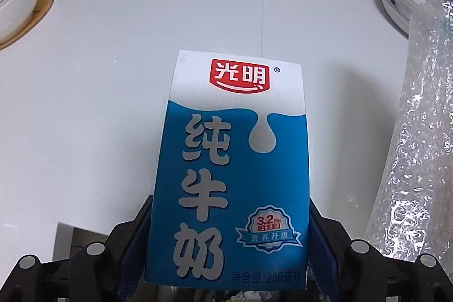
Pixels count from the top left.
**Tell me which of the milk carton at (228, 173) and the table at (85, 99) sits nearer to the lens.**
Going with the milk carton.

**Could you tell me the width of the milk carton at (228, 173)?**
About 6.1 centimeters, judging by the image.

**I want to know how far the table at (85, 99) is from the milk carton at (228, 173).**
Somewhere around 15.7 centimeters.

